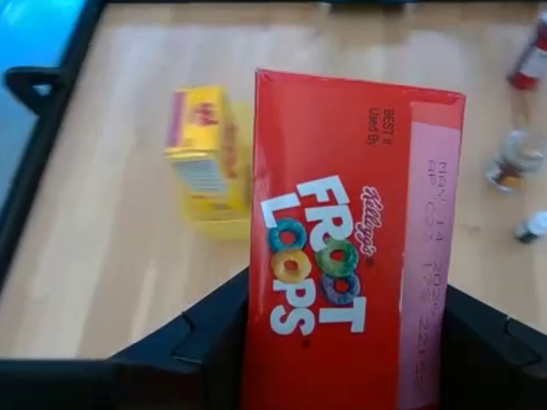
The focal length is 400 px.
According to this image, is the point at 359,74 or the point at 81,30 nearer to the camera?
the point at 359,74

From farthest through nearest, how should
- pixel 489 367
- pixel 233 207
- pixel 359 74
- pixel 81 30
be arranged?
pixel 81 30, pixel 359 74, pixel 233 207, pixel 489 367

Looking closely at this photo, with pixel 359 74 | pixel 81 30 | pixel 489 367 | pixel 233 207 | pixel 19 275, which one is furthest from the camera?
pixel 81 30

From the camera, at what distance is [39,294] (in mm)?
412

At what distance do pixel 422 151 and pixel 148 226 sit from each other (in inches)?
15.33

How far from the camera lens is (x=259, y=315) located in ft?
0.244

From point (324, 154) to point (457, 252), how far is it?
1.144ft

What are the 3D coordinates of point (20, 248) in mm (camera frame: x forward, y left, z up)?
(436, 268, -46)

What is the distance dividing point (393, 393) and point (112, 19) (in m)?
0.620

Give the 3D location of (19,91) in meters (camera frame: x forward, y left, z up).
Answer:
(0.503, 0.309, 0.139)

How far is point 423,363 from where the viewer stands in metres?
0.075

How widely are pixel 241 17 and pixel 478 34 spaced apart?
30.0cm

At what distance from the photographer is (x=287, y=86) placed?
77 mm

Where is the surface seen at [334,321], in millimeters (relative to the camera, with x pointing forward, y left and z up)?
(73, -11, -21)

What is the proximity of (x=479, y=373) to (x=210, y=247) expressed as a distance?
1.181ft

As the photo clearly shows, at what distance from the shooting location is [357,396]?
0.236ft

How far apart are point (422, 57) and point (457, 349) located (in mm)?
474

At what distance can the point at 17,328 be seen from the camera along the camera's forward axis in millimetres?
400

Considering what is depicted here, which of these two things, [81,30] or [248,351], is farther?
[81,30]

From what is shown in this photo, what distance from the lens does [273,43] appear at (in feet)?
1.676

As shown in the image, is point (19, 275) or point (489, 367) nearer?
point (489, 367)

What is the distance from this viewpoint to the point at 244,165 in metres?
0.399

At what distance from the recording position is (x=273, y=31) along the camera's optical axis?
52.0 cm
